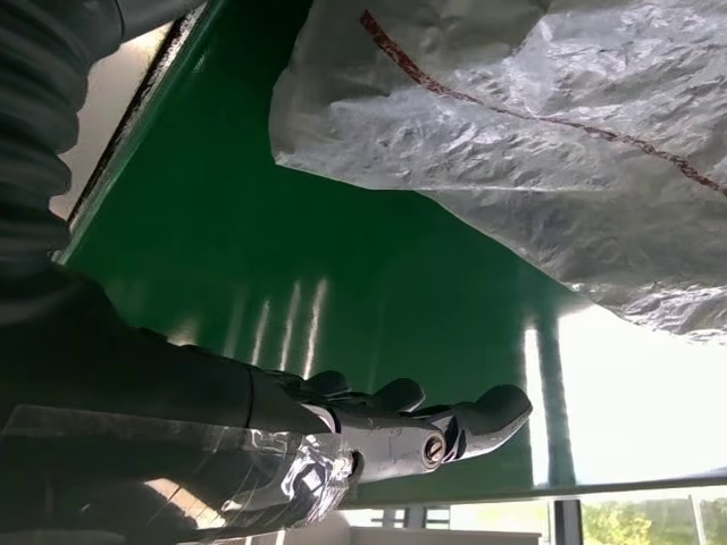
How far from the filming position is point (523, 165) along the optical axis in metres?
0.147

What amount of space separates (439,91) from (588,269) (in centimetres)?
9.7

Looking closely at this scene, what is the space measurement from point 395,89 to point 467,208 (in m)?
0.062

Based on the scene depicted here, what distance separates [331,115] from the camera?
13.3 cm

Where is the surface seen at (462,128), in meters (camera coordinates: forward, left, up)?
(0.135, -0.028, 0.040)

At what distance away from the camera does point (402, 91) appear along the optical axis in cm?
12.3

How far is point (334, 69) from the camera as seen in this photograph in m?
0.127

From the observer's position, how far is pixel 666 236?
16.7cm

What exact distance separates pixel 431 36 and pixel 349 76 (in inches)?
0.93

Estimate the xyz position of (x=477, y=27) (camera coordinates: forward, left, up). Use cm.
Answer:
(10.9, -2.6, 5.5)

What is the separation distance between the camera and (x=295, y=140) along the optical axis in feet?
0.467

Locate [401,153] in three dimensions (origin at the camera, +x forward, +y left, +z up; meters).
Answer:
(0.143, -0.011, 0.035)

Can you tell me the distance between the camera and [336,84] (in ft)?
0.420

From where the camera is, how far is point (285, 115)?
13.8 cm

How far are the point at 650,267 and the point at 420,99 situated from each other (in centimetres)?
11.1

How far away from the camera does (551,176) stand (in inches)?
5.95
